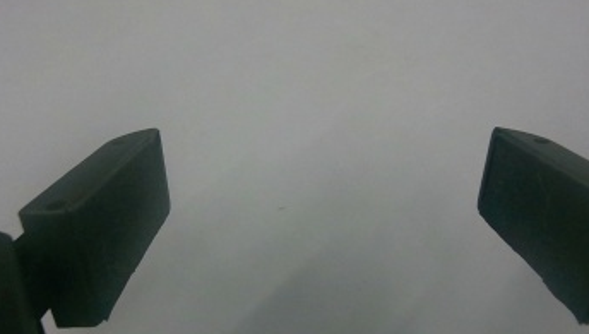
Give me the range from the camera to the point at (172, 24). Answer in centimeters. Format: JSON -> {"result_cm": 23.5}
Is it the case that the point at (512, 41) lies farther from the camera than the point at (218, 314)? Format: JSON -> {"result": true}
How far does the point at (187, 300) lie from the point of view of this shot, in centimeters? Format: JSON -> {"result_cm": 13.0}
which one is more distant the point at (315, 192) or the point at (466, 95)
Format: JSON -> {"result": "point at (466, 95)"}
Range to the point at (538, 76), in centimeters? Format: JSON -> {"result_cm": 18.0}
